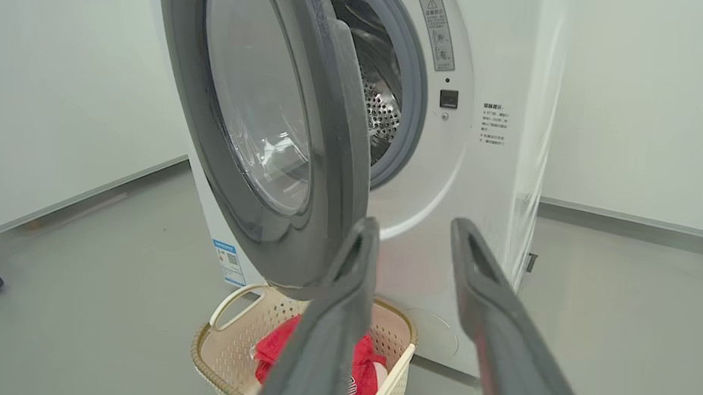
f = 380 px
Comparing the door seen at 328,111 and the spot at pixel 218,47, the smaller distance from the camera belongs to the door seen at 328,111.
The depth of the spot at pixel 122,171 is 1.20 m.
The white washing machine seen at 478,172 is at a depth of 0.43 m.
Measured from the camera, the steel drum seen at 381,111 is 0.49 m away.
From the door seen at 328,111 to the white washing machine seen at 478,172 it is 0.22 m.
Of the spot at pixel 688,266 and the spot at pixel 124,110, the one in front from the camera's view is the spot at pixel 688,266.
